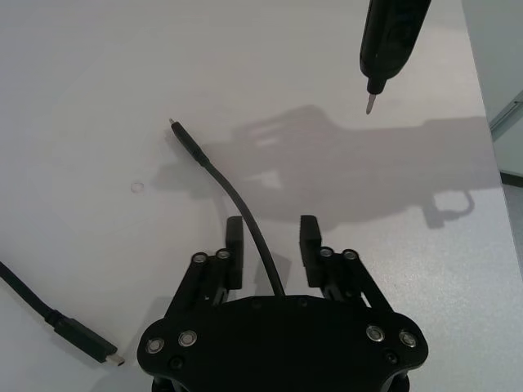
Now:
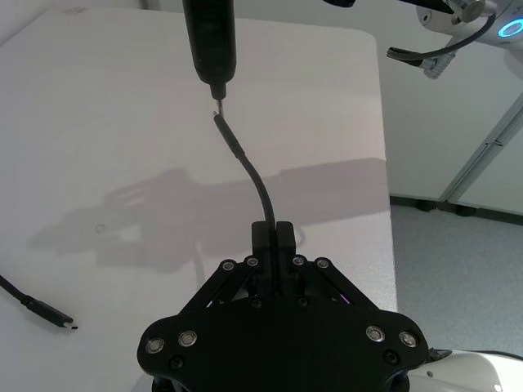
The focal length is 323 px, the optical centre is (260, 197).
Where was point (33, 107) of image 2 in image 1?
[30, 20]
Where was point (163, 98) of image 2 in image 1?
[200, 18]
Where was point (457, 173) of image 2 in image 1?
hidden
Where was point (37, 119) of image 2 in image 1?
[37, 36]
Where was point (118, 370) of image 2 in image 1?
hidden
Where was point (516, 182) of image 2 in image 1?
out of view
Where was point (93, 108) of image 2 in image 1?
[111, 26]
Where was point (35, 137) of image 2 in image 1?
[38, 60]
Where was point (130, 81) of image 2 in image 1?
out of view
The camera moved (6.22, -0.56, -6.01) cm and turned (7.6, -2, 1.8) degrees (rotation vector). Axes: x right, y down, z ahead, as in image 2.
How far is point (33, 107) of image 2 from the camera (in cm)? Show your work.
Same point in image 1: (30, 20)
Lens distortion: small
Without the rotation = (30, 20) rotated by (-7.6, 2, -1.8) degrees = (55, 82)
Disparity in y = 82 - 107 = -25 px
Pixels from centre = 82 - 197 = -115 px
Depth = (focal length * move down - pixels from centre * move ahead) / disparity = (323 * (-0.56) - (-115) * (-6.01)) / (-25) = (-180.88 - 691.15) / (-25) = -872.03 / (-25) = 34.9 cm
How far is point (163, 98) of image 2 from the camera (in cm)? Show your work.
Same point in image 1: (200, 18)
Lens distortion: small
Without the rotation = (200, 18) rotated by (-7.6, 2, -1.8) degrees = (210, 73)
Disparity in x = 210 - 163 = 47 px
Pixels from centre = 210 - 260 = -50 px
Depth = (focal length * move right - pixels from centre * move ahead) / disparity = (323 * 6.22 - (-50) * (-6.01)) / 47 = (2009.06 - 300.5) / 47 = 1708.56 / 47 = 36.4 cm
